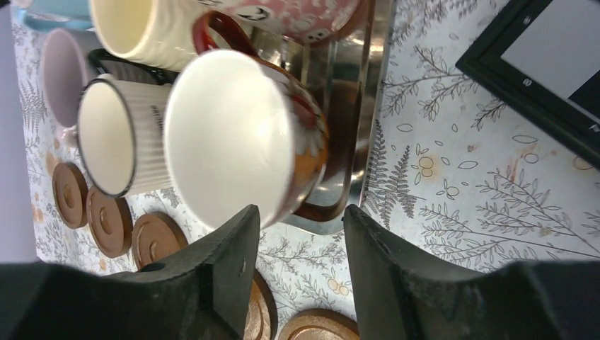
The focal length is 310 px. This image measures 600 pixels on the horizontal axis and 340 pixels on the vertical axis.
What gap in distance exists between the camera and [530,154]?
170mm

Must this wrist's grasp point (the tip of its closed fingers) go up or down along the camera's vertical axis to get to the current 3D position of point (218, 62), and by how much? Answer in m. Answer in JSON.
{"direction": "up", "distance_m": 0.082}

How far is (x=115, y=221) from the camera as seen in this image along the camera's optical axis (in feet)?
1.366

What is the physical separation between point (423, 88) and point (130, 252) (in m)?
0.431

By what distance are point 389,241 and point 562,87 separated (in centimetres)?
12.4

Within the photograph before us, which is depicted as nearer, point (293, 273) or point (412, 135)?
point (412, 135)

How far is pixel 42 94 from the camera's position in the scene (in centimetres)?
51.7

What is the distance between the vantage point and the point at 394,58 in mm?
202

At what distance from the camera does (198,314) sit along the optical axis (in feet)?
0.210

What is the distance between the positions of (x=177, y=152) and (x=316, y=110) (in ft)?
0.336

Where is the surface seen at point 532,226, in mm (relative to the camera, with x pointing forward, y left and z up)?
(174, -132, -30)

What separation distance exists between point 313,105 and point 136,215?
1.096 feet

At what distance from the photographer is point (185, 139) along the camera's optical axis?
0.214 metres

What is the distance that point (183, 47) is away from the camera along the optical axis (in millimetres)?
222

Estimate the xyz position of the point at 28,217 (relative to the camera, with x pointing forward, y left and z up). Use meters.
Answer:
(0.662, 0.600, -0.097)

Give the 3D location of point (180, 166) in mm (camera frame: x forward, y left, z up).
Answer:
(213, 85, 5)

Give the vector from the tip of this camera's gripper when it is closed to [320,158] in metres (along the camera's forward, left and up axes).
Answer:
(0.028, -0.011, 0.027)

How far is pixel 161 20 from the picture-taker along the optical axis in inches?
7.76

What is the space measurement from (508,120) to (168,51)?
8.93 inches

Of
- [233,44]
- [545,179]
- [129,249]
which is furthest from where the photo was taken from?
[129,249]

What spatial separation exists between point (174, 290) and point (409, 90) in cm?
18.9

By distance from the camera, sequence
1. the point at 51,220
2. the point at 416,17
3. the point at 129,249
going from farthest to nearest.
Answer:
1. the point at 51,220
2. the point at 129,249
3. the point at 416,17

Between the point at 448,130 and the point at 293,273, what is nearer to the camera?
the point at 448,130

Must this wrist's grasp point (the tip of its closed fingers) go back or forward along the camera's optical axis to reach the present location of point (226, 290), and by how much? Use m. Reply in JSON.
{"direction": "back", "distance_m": 0.064}

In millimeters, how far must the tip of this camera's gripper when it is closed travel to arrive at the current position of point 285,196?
12

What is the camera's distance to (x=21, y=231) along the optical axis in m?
0.659

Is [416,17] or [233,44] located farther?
[233,44]
